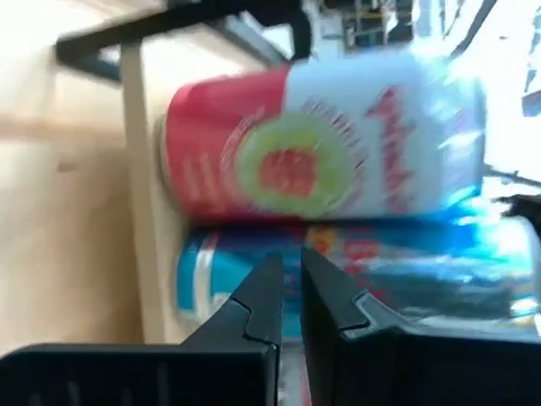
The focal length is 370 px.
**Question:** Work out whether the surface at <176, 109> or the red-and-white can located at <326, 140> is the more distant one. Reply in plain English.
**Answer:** Ranking the surface at <176, 109> and the red-and-white can located at <326, 140> by depth, the farther comes out as the surface at <176, 109>.

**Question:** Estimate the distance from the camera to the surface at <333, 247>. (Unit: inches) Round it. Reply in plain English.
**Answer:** The camera is separated from the surface at <333, 247> by 6 inches.

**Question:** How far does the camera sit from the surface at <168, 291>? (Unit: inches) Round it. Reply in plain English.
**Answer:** From where the picture was taken, the surface at <168, 291> is about 6 inches away.

